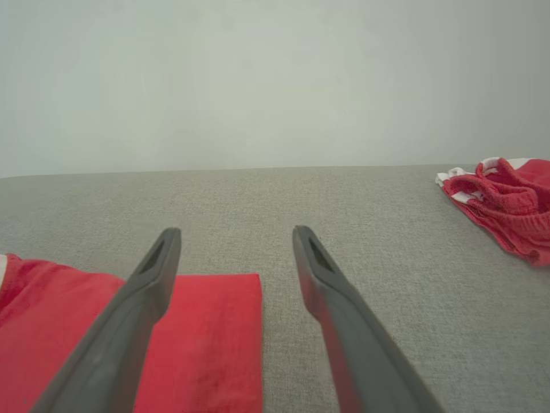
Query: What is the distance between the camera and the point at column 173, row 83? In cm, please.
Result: 54.2cm, roughly.
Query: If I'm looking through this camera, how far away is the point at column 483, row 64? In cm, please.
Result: The point at column 483, row 64 sits about 50.1cm away.
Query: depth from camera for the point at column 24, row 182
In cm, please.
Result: Depth: 47.1cm.
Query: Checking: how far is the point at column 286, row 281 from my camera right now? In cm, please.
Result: Its depth is about 22.8cm.
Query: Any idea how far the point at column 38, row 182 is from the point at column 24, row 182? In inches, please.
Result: Roughly 1.5in.
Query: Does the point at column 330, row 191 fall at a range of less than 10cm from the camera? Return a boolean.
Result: false
